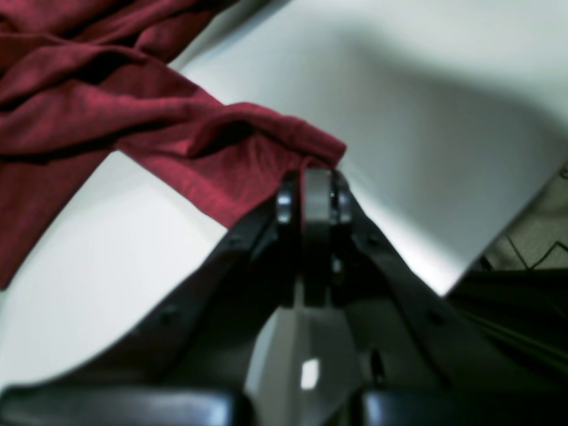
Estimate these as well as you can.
What's the distance to the point at <148, 367> from the camera position (centimetres)?
5.2
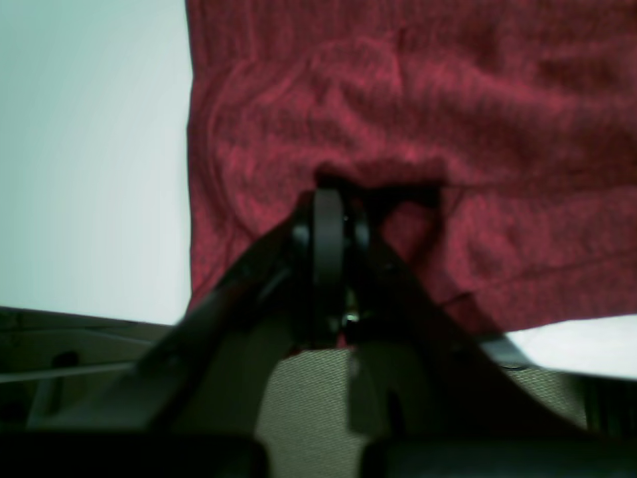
What's the distance to the point at <162, 414> from the camera position (centimetres)?
5.0
